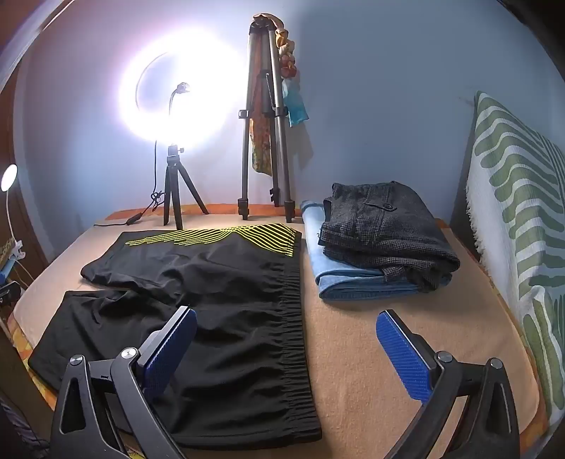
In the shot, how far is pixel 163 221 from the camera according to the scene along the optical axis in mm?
533

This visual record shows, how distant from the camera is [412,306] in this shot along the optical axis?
273 mm

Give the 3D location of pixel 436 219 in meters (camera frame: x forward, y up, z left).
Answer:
(0.534, 0.076, -0.455)

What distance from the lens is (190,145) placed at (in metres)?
0.53

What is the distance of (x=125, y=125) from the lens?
49.7 centimetres

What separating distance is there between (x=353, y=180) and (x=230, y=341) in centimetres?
47.2

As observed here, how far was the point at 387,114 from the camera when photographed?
420mm

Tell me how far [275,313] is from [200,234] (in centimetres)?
27.5

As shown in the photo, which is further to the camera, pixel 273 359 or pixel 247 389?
pixel 273 359

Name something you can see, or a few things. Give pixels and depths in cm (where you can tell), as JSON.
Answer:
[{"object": "shorts", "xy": [212, 282], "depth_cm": 30.2}, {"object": "green-patterned cushion", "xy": [519, 212]}, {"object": "waistband", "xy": [293, 310], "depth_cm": 27.0}]

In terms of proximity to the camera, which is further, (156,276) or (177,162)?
(177,162)

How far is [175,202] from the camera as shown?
460 millimetres

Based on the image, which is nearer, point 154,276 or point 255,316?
point 255,316

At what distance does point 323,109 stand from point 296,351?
19.73 inches

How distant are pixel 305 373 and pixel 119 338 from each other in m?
0.26

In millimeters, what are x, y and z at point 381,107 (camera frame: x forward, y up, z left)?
(413, 332, -234)

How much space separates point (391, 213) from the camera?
332 millimetres

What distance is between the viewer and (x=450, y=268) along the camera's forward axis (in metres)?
0.25
